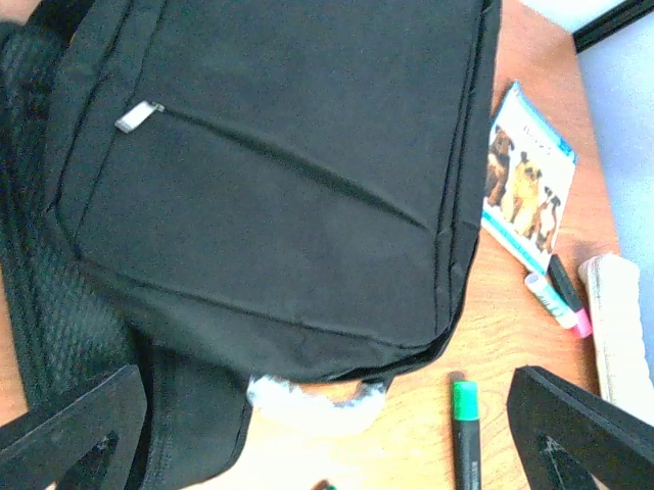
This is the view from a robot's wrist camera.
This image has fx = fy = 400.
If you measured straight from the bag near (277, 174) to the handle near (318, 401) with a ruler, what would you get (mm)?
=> 142
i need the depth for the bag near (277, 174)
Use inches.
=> 10.0
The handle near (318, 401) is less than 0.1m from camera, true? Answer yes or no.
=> No.
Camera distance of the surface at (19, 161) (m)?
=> 0.203
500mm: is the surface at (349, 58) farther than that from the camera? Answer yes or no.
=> No.
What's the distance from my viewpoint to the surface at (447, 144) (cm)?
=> 35.5
